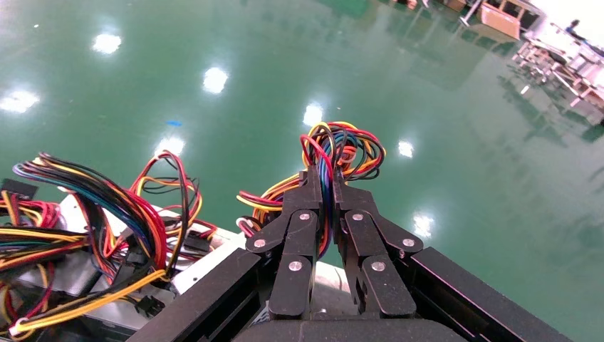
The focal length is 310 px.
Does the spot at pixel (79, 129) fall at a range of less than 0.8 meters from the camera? no
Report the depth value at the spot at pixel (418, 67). 3.67 meters
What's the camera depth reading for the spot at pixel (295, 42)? 2.90 meters
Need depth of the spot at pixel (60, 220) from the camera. 0.26 meters
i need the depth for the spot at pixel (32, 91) 1.49 meters
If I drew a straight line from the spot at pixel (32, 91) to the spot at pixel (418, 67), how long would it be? 3.55 meters
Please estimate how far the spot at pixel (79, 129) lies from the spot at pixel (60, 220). 1.48 meters
